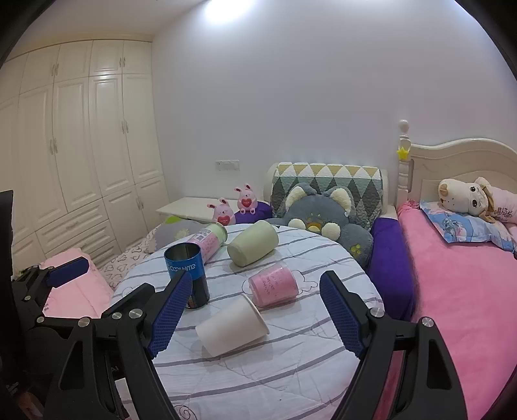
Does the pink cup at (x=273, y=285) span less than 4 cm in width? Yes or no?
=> no
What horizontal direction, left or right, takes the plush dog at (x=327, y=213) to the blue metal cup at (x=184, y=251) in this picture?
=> left
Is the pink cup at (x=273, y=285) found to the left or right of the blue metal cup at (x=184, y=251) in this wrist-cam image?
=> right
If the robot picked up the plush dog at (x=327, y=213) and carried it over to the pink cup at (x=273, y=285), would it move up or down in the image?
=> down
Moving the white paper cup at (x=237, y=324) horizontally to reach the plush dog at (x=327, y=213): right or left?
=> right
